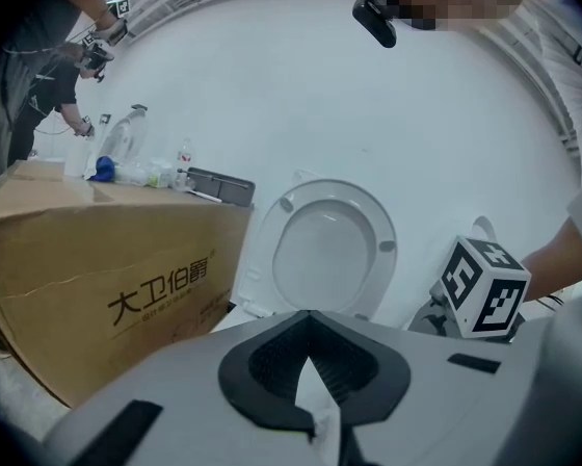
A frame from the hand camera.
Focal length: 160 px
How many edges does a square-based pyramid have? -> Eight edges
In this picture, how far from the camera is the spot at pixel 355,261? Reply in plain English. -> The range from the camera to the spot at pixel 355,261 is 365 mm.
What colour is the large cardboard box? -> The large cardboard box is brown.
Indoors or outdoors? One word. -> Indoors
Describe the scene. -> A raised toilet seat is in the middle of the view, with a large cardboard box printed with Chinese characters to the left. Bottles and other items sit on top of the box, and someone stands behind it. On the right, an arm is near a cube covered in black and white square markers.
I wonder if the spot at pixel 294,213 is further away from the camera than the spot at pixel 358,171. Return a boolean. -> false
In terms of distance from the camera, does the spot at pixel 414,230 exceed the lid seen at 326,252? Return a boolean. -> true
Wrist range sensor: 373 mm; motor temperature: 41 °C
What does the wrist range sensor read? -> 373 mm
